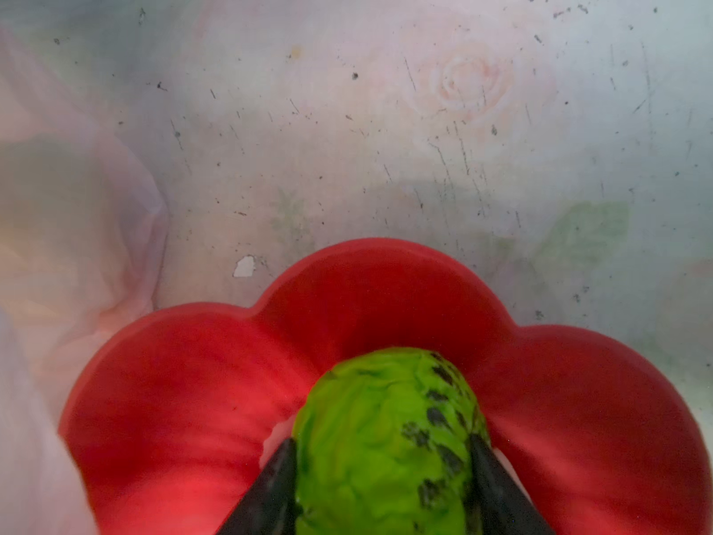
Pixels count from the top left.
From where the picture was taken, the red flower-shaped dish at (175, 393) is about 12 centimetres away.
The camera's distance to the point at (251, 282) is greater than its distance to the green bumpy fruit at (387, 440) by 8 centimetres.
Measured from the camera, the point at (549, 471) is 12 centimetres away.
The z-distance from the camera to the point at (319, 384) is 9 centimetres.
